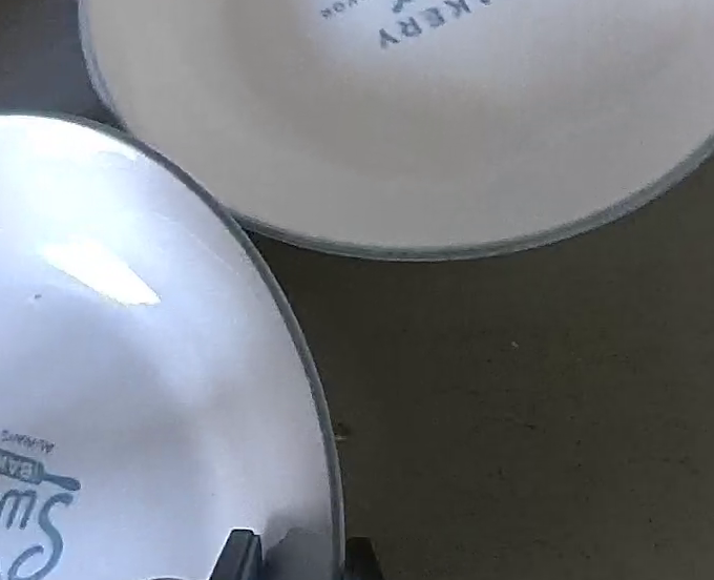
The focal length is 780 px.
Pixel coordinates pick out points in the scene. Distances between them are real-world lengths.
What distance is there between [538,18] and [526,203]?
0.062m

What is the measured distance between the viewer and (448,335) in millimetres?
182

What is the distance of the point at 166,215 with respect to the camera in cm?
15.5

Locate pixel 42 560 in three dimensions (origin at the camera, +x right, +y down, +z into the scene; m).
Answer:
(-0.075, 0.064, 0.167)

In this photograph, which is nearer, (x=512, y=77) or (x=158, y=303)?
(x=158, y=303)

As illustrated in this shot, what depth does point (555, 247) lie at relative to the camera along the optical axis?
183mm

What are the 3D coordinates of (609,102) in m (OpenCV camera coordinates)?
(0.062, -0.046, 0.180)

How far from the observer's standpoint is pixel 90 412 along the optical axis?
174mm

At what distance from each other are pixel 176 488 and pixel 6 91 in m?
0.146

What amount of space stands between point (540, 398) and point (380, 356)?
0.127 feet

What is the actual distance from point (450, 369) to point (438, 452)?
19 mm

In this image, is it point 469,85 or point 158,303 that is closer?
point 158,303

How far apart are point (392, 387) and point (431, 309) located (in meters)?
0.021

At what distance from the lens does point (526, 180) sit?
17.3 centimetres

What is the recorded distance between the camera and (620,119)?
17.5 centimetres

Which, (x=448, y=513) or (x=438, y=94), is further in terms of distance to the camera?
(x=438, y=94)

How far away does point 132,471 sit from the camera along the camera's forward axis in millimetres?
168

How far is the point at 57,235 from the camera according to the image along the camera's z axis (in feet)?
0.569

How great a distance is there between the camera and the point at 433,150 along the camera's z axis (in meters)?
0.188

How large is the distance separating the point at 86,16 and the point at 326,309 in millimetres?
99

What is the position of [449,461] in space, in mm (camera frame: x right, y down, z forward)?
(22, 39, 175)
